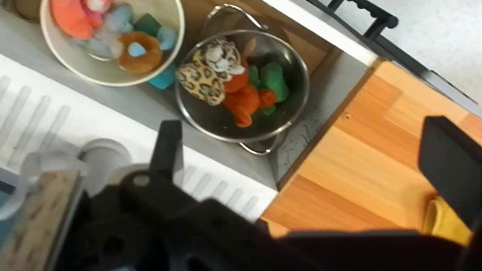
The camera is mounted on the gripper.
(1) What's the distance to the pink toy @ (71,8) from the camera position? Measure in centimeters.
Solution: Approximately 38.3 centimeters
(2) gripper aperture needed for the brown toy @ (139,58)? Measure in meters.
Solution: Approximately 0.038 meters
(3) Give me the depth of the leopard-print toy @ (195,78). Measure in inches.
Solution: Approximately 16.0 inches
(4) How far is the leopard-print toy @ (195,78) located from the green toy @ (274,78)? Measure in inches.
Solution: Approximately 3.6 inches
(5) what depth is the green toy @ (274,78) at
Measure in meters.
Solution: Approximately 0.457 meters
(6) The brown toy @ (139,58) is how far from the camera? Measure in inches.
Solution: Approximately 15.7 inches
